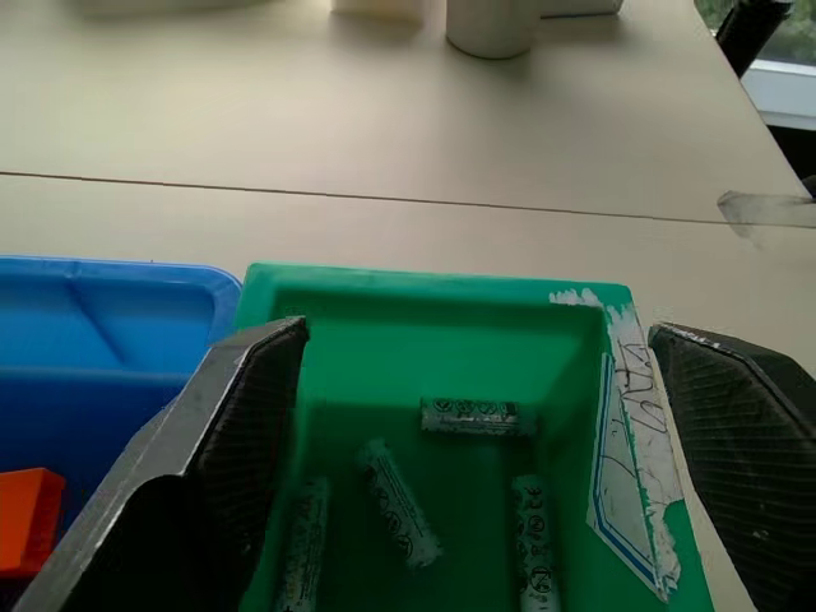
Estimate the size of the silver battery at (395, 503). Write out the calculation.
Real size ≈ 4.7 cm
Opposite edges: (364, 446), (428, 563)
Size in pixels = √((428 − 364)² + (563 − 446)²) = 133 px
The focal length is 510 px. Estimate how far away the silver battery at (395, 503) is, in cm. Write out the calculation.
Depth = focal length × real size ÷ size in pixels = 510 × 4.7 ÷ 133 = 18.0 cm
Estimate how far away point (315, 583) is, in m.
0.165
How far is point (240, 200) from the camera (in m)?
0.279
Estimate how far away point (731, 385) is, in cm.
7.4
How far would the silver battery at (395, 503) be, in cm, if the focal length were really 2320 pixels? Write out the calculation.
Depth = focal length × real size ÷ size in pixels = 2320 × 4.7 ÷ 133 = 82.0 cm
